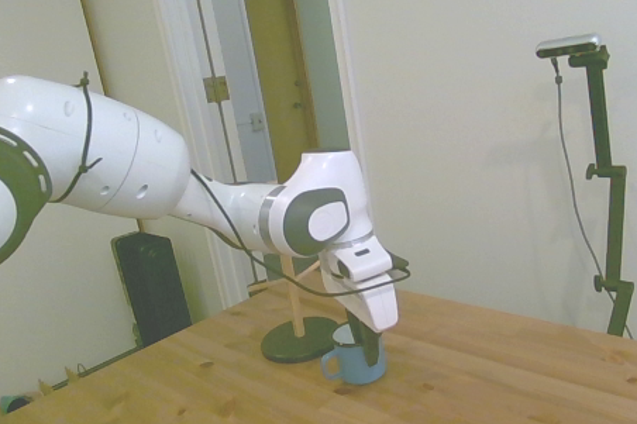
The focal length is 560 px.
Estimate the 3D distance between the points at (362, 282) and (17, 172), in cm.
44.6
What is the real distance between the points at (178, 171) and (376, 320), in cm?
34.1
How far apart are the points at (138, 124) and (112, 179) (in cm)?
6.1
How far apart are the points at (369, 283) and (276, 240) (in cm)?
14.3
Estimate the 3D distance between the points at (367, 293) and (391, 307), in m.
0.042
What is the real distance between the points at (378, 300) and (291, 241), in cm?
15.1
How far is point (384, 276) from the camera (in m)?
0.772
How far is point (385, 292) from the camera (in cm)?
76.3
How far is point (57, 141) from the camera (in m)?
0.462
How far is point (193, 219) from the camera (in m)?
0.706
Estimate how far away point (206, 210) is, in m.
0.718
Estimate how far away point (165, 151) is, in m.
0.538
